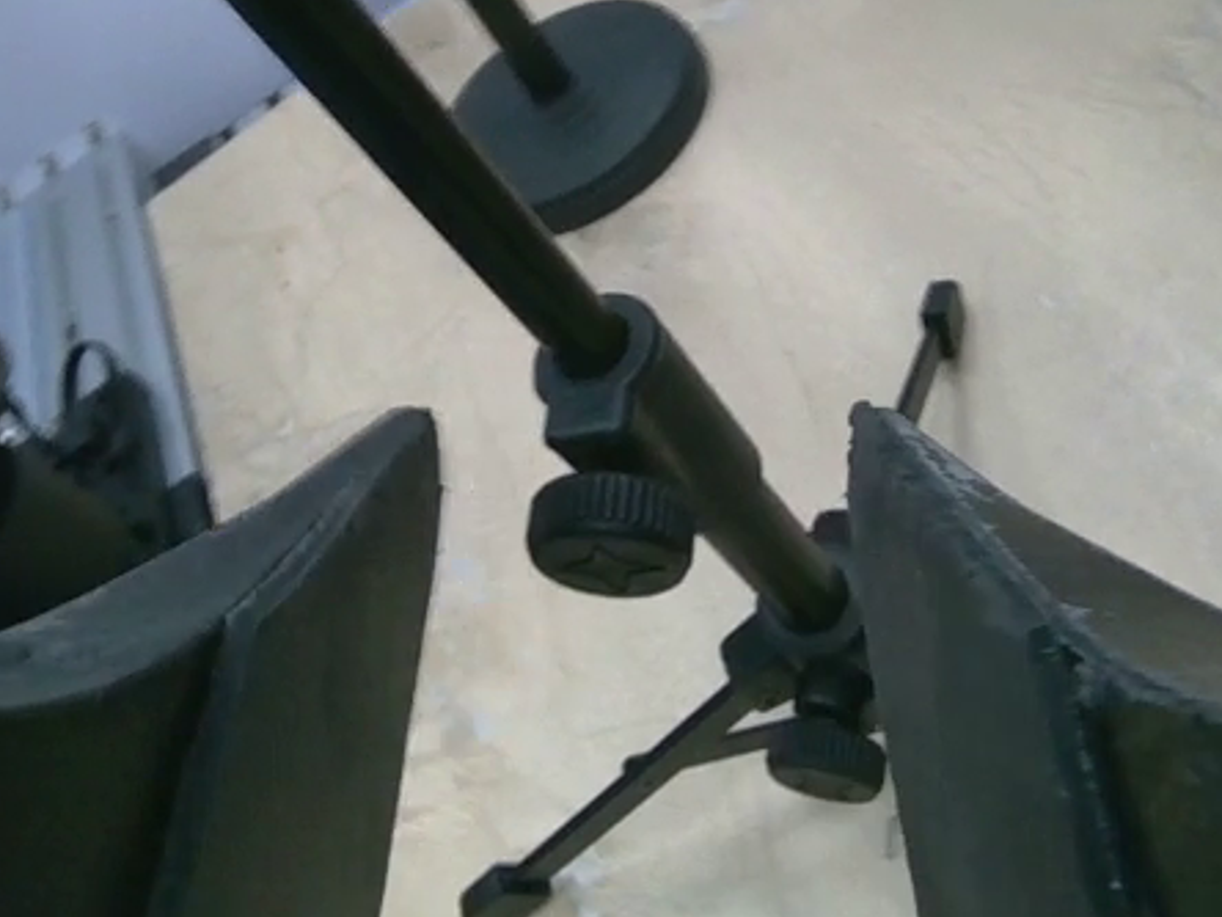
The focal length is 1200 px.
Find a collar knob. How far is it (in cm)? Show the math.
Position in the image: (612, 535)
Opposite edges: (527, 534), (694, 534)
Size in the image = 694 - 527 = 167 px
True size ≈ 2.2 cm
Distance = focal length × true size / size in the image = 1200 × 2.2 / 167 = 15.8 cm
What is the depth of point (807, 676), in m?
0.221
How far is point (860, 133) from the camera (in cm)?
38.8
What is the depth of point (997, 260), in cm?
33.4
